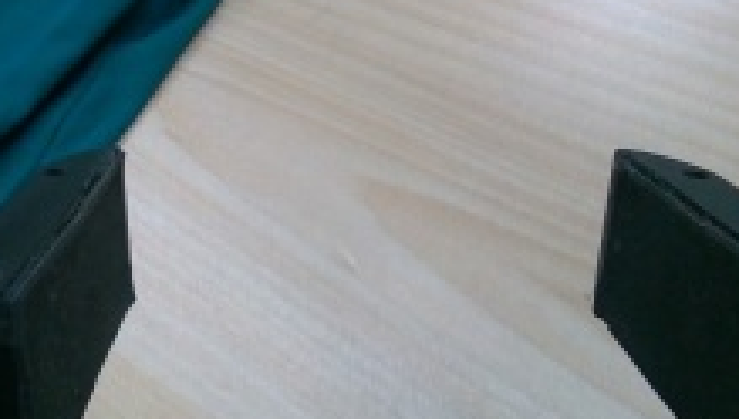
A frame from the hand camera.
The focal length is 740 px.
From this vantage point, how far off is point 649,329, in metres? Approximately 0.094m
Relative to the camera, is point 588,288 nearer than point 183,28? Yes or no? Yes
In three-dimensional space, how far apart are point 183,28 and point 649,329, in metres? Approximately 0.156m
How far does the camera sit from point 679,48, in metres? Approximately 0.204m
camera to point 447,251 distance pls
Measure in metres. Approximately 0.173m
